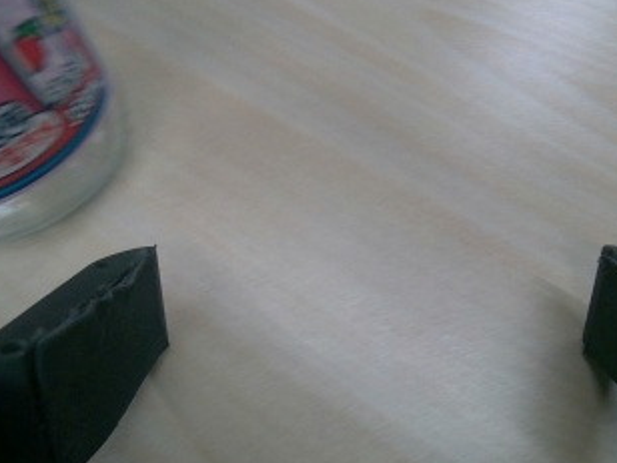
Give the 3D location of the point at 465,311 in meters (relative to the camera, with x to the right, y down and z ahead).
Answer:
(0.037, 0.019, 0.100)

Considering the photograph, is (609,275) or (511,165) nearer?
(609,275)

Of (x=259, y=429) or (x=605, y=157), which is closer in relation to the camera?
(x=259, y=429)

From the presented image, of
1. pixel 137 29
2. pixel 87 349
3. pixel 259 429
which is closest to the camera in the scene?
pixel 87 349

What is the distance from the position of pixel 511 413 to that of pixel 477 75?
9.8 centimetres

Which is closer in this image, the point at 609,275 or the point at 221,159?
the point at 609,275

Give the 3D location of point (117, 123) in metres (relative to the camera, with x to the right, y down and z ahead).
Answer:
(-0.050, -0.029, 0.117)

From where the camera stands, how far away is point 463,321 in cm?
9.9

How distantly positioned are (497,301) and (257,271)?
5.8cm

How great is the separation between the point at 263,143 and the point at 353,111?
0.028 metres

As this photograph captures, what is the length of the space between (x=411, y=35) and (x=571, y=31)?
5.4 centimetres

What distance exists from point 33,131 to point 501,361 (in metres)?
0.109

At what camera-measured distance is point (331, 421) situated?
0.298ft

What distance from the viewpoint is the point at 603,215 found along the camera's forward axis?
0.109m

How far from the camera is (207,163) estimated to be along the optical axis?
12.2 centimetres

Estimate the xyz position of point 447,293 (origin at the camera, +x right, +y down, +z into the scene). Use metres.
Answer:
(0.033, 0.015, 0.102)

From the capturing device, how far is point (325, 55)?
13.9 centimetres

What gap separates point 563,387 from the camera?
0.299 ft

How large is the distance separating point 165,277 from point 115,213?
0.079 ft

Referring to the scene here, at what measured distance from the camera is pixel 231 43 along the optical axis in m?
0.143

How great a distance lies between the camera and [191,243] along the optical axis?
0.364 feet

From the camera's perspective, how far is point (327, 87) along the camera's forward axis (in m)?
0.133

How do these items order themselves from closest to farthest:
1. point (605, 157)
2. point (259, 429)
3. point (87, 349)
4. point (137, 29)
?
point (87, 349) < point (259, 429) < point (605, 157) < point (137, 29)
